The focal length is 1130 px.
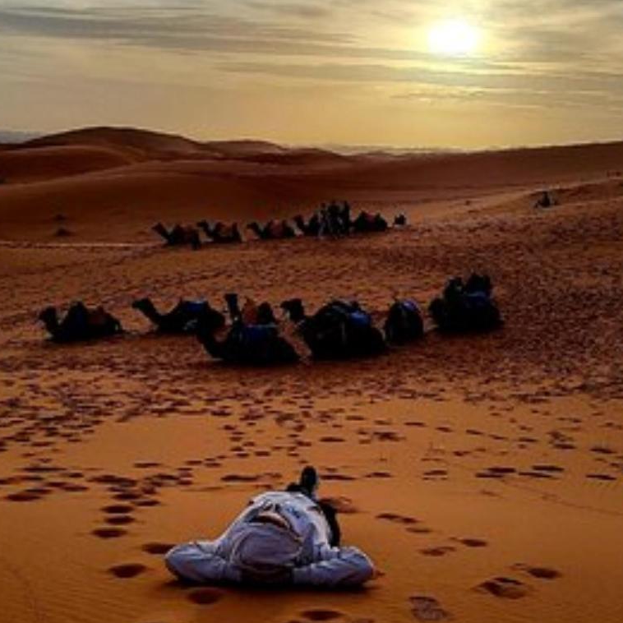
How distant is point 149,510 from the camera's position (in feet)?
22.0

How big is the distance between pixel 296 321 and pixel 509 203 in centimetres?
1987

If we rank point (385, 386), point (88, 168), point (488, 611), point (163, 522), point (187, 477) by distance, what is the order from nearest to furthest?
1. point (488, 611)
2. point (163, 522)
3. point (187, 477)
4. point (385, 386)
5. point (88, 168)

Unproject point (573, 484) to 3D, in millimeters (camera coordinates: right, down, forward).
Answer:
(1844, 1219, 7928)

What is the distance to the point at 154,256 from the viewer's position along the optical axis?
27.3m

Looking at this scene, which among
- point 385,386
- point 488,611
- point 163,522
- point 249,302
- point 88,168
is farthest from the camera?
point 88,168

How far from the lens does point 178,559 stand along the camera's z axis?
520 cm

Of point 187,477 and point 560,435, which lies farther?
point 560,435

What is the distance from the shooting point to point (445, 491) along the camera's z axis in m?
7.62

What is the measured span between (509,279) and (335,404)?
973 centimetres

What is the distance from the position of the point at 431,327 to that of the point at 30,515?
10441 mm

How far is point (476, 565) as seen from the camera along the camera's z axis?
5.62 metres

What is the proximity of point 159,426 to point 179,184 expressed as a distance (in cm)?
4028

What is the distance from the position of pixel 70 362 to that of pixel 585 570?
1028 cm

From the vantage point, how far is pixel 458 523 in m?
6.49

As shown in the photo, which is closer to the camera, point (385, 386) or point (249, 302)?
point (385, 386)

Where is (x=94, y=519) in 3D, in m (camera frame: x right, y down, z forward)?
(-1.23, 1.18, 6.43)

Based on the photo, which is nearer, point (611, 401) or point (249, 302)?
point (611, 401)

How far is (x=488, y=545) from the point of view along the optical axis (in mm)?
6033

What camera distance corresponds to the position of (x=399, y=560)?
18.6 feet

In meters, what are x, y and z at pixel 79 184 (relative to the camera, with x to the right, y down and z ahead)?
(-10.27, -5.62, 49.86)

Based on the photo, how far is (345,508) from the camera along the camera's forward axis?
22.6 ft

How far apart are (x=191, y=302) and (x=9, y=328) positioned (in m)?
4.65
